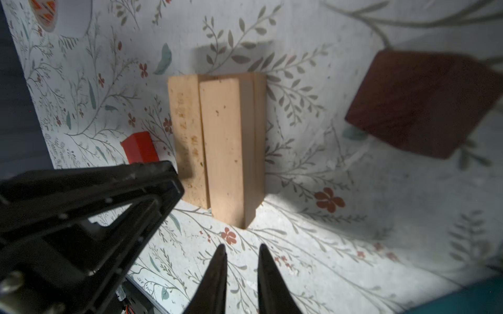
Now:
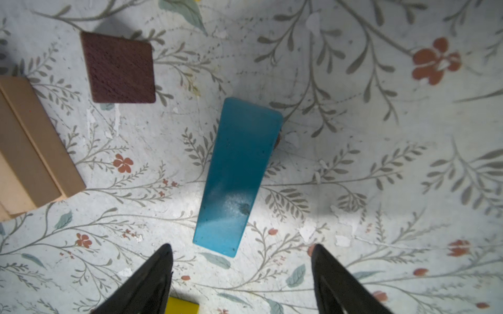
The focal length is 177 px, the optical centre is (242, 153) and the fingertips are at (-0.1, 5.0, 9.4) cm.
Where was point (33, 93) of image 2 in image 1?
[264, 91]
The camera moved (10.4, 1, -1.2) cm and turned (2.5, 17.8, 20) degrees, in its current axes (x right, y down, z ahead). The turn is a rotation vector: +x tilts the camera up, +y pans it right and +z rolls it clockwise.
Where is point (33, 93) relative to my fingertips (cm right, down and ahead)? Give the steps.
Match in image 1: (264, 91)
Lens distortion: small
Without the rotation = (264, 91) rotated by (-2.5, -17.8, -20) degrees = (188, 104)
Shift in x = 188 - 33 = 155 px
Pixels from centre = 188 - 242 = -54 px
Depth = (focal length × move right - pixels from centre × move ahead) / shift = (177 × 10.4 - (-54) × (-1.2)) / 155 = (1840.8 - 64.8) / 155 = 1776 / 155 = 11.5 cm
Right of the camera ≈ -13.7 cm
Down from the camera ≈ -3.7 cm
Offset = (right, down, depth) - fingertips = (-13.7, -3.7, 11.5) - (-0.1, 5.0, 9.4) = (-13.6, -8.7, 2.1) cm
Would the fingertips close on that exact spot? no
